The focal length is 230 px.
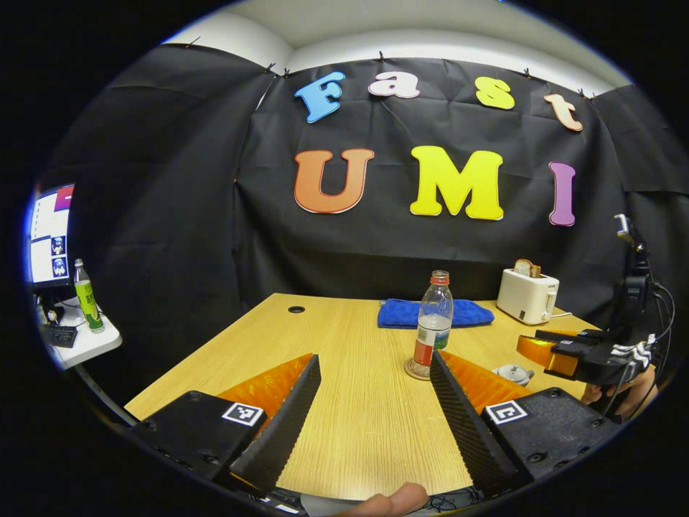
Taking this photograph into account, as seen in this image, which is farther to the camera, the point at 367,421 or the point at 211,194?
the point at 211,194

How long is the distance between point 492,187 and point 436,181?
0.20 m

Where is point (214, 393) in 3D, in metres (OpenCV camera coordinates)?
(-0.216, 0.235, 0.253)

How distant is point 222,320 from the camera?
0.71 m

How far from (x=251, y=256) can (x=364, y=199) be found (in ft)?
1.53

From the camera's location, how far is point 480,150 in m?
0.61

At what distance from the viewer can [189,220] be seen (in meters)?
0.59

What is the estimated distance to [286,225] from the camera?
75.7 cm

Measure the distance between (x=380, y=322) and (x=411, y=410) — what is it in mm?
309

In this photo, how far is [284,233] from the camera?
762mm

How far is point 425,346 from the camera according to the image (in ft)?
1.03

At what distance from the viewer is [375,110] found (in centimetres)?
69.0

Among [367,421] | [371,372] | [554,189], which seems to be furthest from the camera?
[554,189]

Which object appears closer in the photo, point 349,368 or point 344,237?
point 349,368

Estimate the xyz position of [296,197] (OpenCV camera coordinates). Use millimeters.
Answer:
(-173, -236, 752)

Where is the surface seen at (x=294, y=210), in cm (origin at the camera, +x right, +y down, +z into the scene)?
(-17.5, -18.4, 75.4)

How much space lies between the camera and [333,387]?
0.31 m

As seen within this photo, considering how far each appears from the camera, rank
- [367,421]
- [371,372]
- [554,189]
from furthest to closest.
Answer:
1. [554,189]
2. [371,372]
3. [367,421]

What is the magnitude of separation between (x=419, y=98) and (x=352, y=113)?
0.27 meters

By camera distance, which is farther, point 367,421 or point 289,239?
point 289,239

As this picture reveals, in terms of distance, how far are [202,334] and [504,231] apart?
110.8cm

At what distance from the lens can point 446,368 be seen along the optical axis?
0.356ft

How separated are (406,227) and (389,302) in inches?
10.84
